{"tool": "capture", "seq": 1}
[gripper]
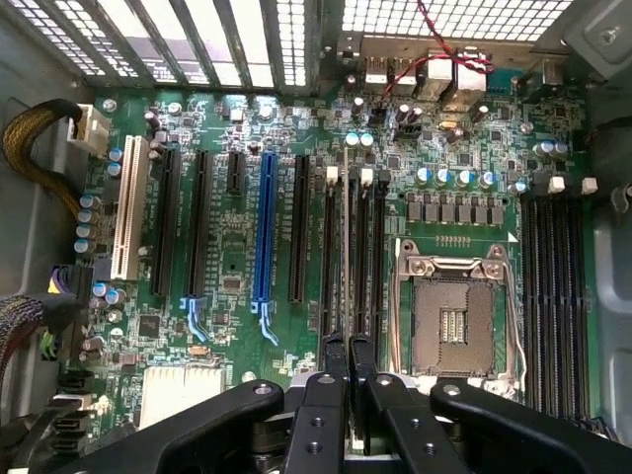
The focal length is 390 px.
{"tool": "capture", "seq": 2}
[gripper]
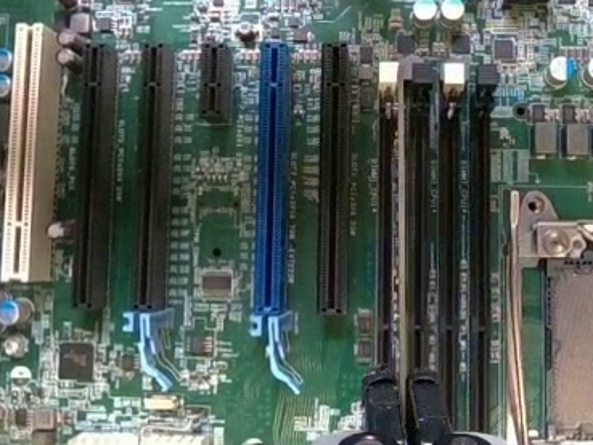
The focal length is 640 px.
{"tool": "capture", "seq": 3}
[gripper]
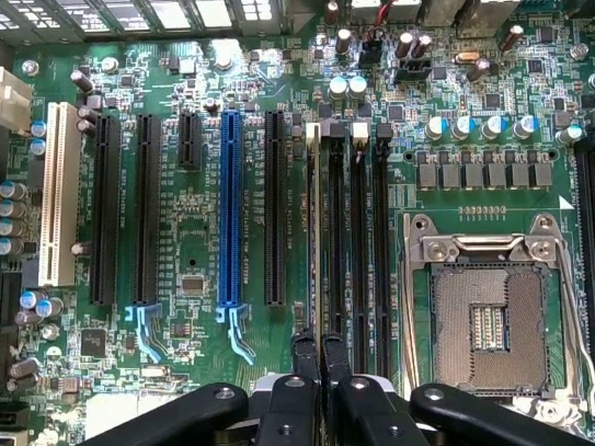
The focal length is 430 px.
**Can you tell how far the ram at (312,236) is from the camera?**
19.6cm.

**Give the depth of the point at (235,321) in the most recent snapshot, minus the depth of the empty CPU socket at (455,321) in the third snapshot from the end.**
-4.7cm.

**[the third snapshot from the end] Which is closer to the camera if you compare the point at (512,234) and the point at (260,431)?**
The point at (260,431).

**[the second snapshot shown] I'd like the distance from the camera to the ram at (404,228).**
20.4cm.

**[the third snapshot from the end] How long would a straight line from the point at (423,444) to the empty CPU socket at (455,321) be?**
16.9cm.

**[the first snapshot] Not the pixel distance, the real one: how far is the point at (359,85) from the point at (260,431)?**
21.8cm.

